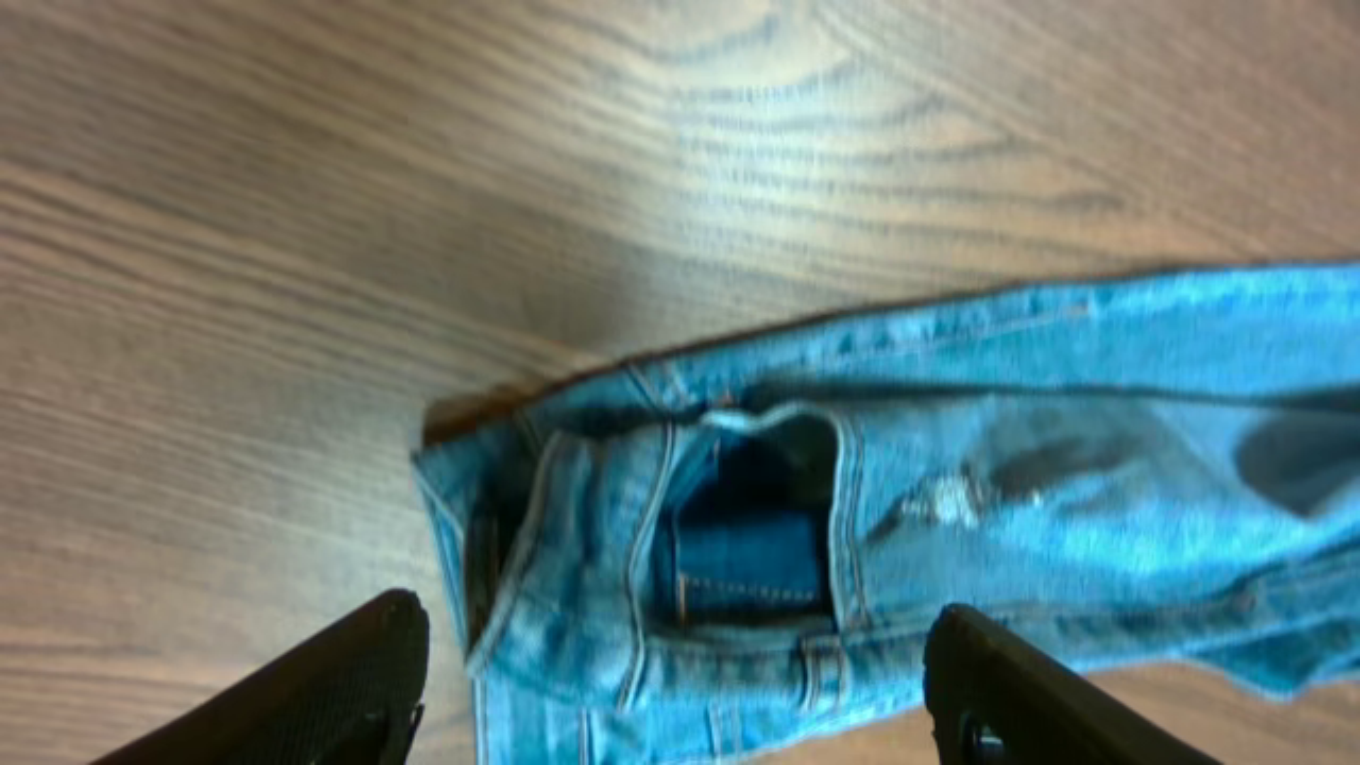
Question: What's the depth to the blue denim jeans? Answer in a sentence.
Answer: The z-distance from the camera to the blue denim jeans is 25.4 centimeters.

